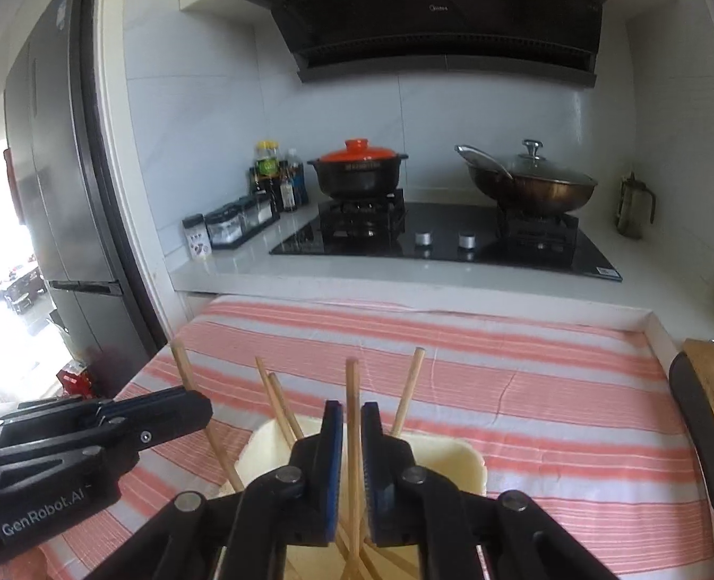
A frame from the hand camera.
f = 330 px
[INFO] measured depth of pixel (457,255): 24.0 inches
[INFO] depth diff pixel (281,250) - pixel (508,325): 8.8 inches
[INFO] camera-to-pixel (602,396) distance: 13.1 inches
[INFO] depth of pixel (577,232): 27.9 inches
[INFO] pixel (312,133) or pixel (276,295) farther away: pixel (312,133)
